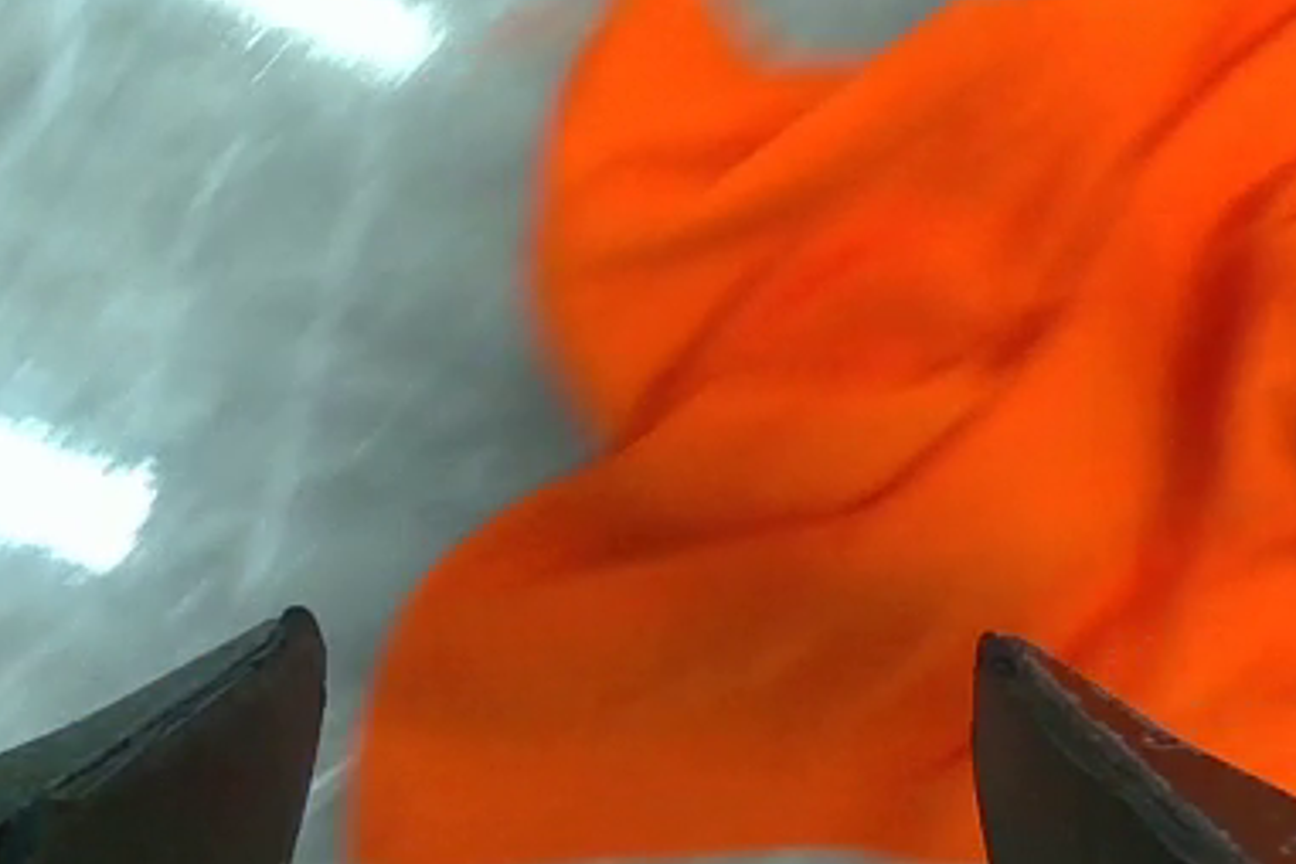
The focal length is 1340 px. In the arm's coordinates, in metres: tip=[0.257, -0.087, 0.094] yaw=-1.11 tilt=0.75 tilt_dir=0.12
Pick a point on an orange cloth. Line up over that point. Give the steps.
Orange cloth: pixel (1263, 321)
Spot straight below the gripper: (522, 518)
Gap right in the picture ~ 0.122 m
Gap up in the picture ~ 0.034 m
Picture right, in the arm's axes = (cos(yaw), sin(yaw)) = (cos(-1.11), sin(-1.11)) = (0.445, -0.896)
Picture up, in the arm's axes = (-sin(yaw), cos(yaw)) = (0.896, 0.445)
Move = gap right * picture right + gap up * picture up = 0.122 * (0.445, -0.896) + 0.034 * (0.896, 0.445) = (0.085, -0.094) m
New position = tip + move = (0.257, -0.087) + (0.085, -0.094) = (0.342, -0.181) m
Distance to move = sqrt(0.085**2 + (-0.094)**2) = 0.127 m
Already lined up (within 0.02 m)? 0.127 >= 0.02, so no
